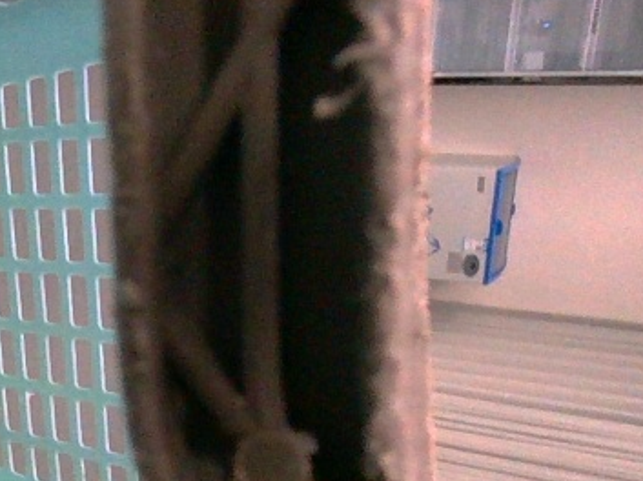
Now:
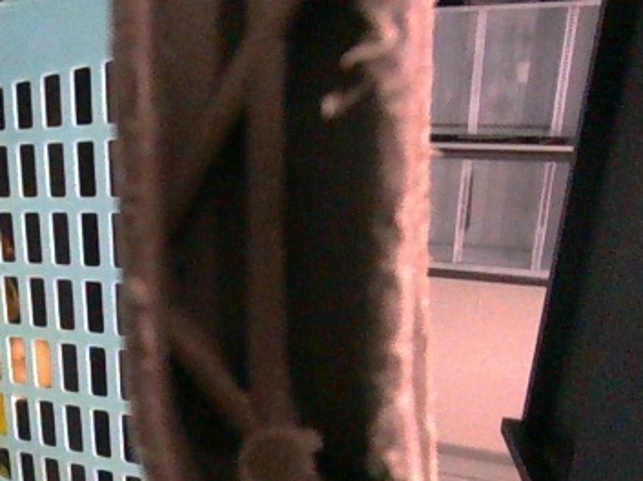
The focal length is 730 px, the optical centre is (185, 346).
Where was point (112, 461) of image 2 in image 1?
[124, 457]
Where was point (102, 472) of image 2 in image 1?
[115, 468]
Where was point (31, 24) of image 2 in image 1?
[44, 25]
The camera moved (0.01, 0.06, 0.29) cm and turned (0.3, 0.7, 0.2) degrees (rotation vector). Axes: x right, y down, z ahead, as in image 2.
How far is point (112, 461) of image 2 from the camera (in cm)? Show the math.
Same point in image 1: (124, 457)
Lens distortion: small
Without the rotation = (124, 457) rotated by (-0.3, -0.7, -0.2) degrees = (115, 461)
Parallax in x = 115 - 112 = 3 px, too small to triangulate
Depth: about 30.2 cm
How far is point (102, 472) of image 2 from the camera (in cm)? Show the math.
Same point in image 1: (115, 468)
Lens distortion: small
Without the rotation = (115, 468) rotated by (-0.3, -0.7, -0.2) degrees = (106, 472)
Parallax in x = 106 - 102 = 4 px, too small to triangulate
Depth: about 30.6 cm
